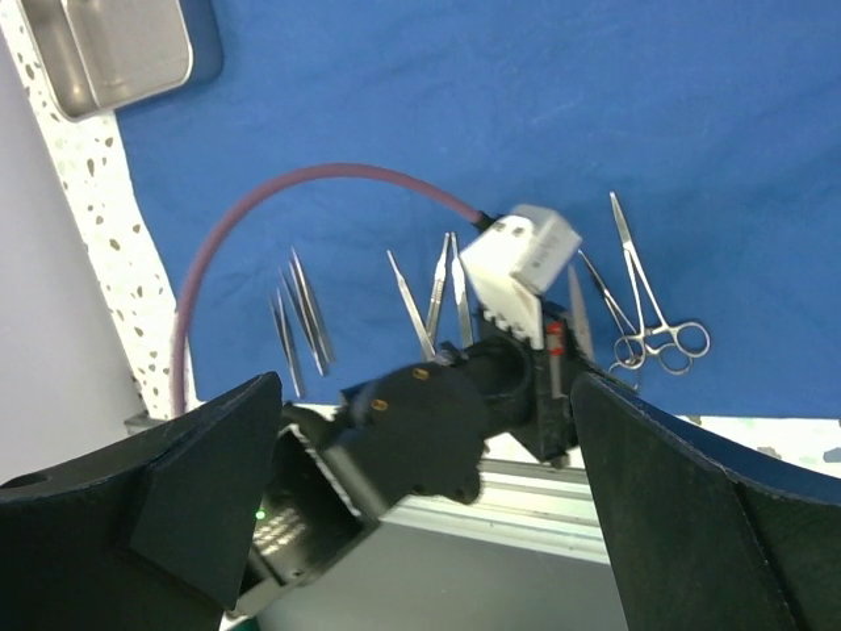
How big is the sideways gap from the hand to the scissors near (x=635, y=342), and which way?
165 mm right
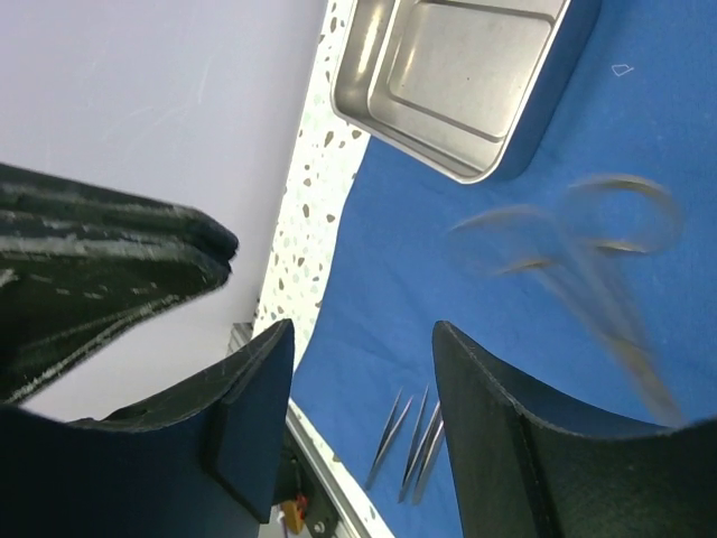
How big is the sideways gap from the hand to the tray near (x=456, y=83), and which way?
80 mm right
